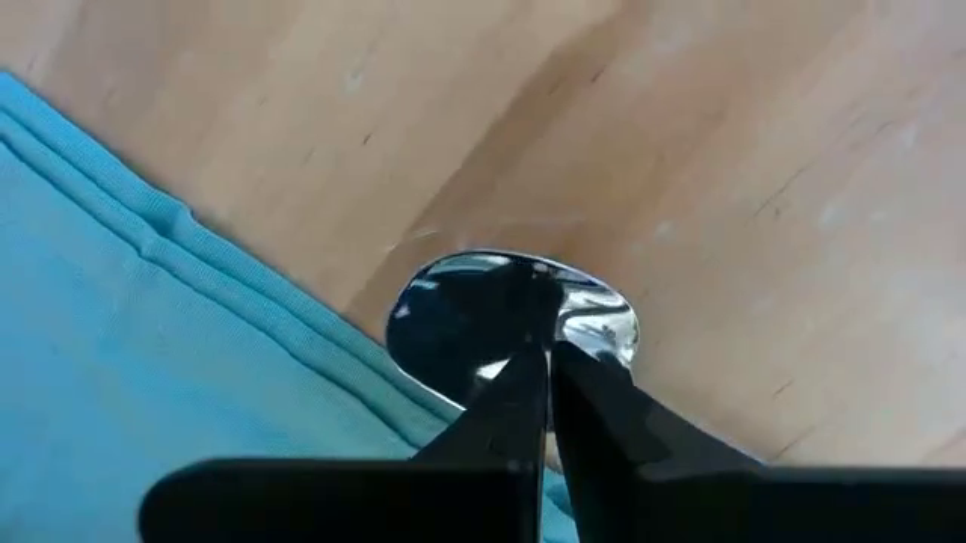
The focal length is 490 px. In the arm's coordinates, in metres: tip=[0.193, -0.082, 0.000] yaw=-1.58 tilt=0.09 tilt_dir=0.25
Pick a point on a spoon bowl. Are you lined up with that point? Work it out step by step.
Spoon bowl: at (513, 314)
Going straight down, the gripper lands at: (529, 342)
Error right in the picture ~ -0.004 m
Error up in the picture ~ 0.011 m
Picture right, in the arm's axes = (cos(yaw), sin(yaw)) = (cos(-1.58), sin(-1.58)) = (-0.009, -1.000)
Picture up, in the arm's axes = (-sin(yaw), cos(yaw)) = (1.000, -0.009)
Move = error right * picture right + error up * picture up = -0.004 * (-0.009, -1.000) + 0.011 * (1.000, -0.009) = (0.011, 0.004) m
Goal = tip + move = (0.193, -0.082) + (0.011, 0.004) = (0.204, -0.078) m
Length of the move = sqrt(0.011**2 + 0.004**2) = 0.012 m
Lined up (within 0.02 m)? 0.012 < 0.02, so yes
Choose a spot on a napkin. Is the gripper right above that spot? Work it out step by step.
Napkin: at (136, 347)
Going straight down, the gripper lands at: (529, 342)
Error right in the picture ~ -0.098 m
Error up in the picture ~ -0.001 m
Picture right, in the arm's axes = (cos(yaw), sin(yaw)) = (cos(-1.58), sin(-1.58)) = (-0.009, -1.000)
Picture up, in the arm's axes = (-sin(yaw), cos(yaw)) = (1.000, -0.009)
Move = error right * picture right + error up * picture up = -0.098 * (-0.009, -1.000) + (-0.001) * (1.000, -0.009) = (0.000, 0.098) m
Goal = tip + move = (0.193, -0.082) + (0.000, 0.098) = (0.193, 0.016) m
Length of the move = sqrt(0.000**2 + 0.098**2) = 0.098 m
Lined up (within 0.02 m)? 0.098 >= 0.02, so no
